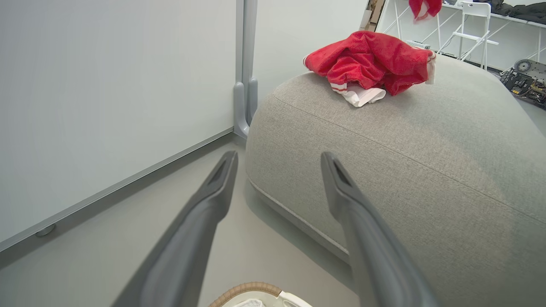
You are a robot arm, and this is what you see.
Prompt: Depth to the clothing seen at (370, 61), please.
[a] 73 cm [b] 155 cm [c] 16 cm [d] 35 cm
Response: d

Prompt: Tell me how wide the clothing seen at (370, 61) is.
[a] 9 cm [b] 4 cm
Response: a

Prompt: Give an estimate of the overall length of the clothing seen at (370, 61).
[a] 23 cm [b] 47 cm
Response: a

